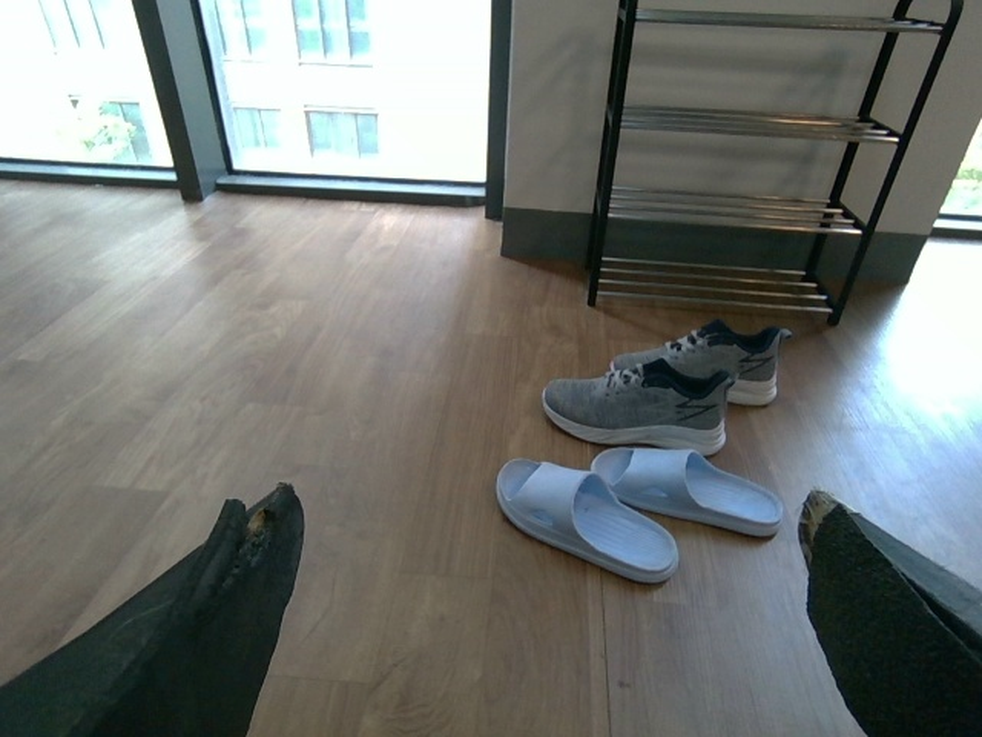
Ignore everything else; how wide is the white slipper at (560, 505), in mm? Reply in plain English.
The true width of the white slipper at (560, 505) is 89 millimeters.
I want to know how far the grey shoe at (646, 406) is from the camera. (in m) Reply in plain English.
In this image, the depth of the grey shoe at (646, 406) is roughly 0.840 meters.
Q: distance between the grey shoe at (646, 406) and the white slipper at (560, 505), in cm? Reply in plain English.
A straight line from the grey shoe at (646, 406) to the white slipper at (560, 505) would be 22.5 centimeters long.
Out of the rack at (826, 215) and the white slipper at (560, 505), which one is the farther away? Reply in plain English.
From the camera's viewpoint, the farther of the rack at (826, 215) and the white slipper at (560, 505) is the rack.
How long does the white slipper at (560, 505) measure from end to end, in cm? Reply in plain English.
The object referred to as the white slipper at (560, 505) is roughly 22.5 centimeters long.
